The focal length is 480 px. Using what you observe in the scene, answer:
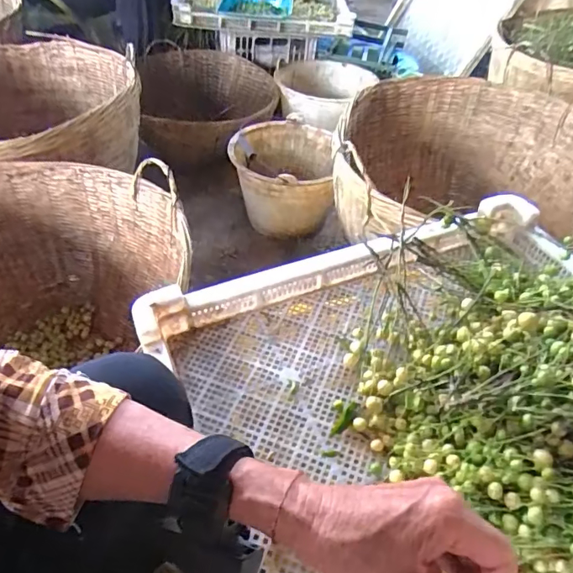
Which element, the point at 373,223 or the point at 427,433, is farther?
the point at 373,223

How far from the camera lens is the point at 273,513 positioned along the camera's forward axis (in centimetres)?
25.9

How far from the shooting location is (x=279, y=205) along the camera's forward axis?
47.18 inches

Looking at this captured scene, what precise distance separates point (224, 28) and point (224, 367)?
1384 mm

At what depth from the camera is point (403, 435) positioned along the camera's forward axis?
504 millimetres

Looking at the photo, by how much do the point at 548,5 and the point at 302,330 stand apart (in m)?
1.848

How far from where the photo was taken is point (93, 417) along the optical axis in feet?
0.966

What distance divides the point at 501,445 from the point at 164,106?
1.784 m

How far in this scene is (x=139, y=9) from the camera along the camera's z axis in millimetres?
1559

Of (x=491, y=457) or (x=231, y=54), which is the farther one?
(x=231, y=54)

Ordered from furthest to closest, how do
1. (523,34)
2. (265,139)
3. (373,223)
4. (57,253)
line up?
(523,34) > (265,139) > (57,253) > (373,223)

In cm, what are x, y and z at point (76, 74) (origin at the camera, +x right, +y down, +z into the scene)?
(-58.7, -59.4, 133.6)

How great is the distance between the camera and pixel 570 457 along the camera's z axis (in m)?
0.432

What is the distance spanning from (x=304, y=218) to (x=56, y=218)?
58.4 centimetres

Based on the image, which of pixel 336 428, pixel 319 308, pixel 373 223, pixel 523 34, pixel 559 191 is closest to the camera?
pixel 336 428

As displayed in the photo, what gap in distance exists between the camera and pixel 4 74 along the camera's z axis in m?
1.330

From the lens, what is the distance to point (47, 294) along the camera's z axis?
1.084 meters

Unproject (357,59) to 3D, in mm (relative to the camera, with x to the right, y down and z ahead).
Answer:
(268, -860, 1804)

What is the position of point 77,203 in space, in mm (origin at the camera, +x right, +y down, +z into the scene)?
(-419, -166, 955)

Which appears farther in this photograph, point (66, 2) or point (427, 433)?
point (66, 2)

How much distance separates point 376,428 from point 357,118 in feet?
2.686

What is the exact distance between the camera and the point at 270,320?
2.095 feet

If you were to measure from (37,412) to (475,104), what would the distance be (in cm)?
127.7
